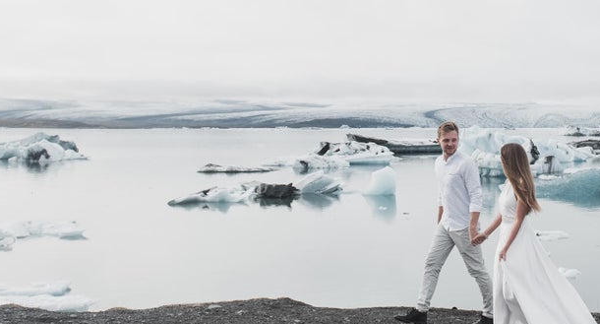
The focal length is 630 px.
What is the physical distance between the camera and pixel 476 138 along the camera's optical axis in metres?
27.4

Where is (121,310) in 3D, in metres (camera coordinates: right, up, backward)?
(-1.63, -1.35, -5.72)

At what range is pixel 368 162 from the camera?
108ft

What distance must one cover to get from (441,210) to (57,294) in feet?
17.3

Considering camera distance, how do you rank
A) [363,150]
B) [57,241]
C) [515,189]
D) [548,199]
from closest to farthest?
[515,189], [57,241], [548,199], [363,150]

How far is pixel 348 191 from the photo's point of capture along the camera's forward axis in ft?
66.1

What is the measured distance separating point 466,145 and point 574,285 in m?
19.8

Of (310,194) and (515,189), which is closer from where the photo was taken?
(515,189)

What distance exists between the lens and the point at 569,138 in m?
64.7

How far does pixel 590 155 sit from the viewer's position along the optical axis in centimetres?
3525

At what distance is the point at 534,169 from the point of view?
89.0ft

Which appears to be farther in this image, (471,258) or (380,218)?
(380,218)

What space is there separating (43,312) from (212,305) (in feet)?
4.90

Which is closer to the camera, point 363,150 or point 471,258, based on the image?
point 471,258

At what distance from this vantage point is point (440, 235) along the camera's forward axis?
15.7 ft

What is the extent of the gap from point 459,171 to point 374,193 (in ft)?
47.1

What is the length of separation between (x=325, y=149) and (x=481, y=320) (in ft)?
95.6

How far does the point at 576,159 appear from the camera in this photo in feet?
114

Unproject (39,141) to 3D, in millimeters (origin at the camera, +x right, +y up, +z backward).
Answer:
(-14076, 1115, -33471)

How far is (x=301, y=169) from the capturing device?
93.6 ft

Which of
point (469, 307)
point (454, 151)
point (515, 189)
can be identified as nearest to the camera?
point (515, 189)

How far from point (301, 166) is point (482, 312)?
24078 millimetres

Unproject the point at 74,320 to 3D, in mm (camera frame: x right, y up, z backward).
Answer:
(-1894, -1328, -5249)
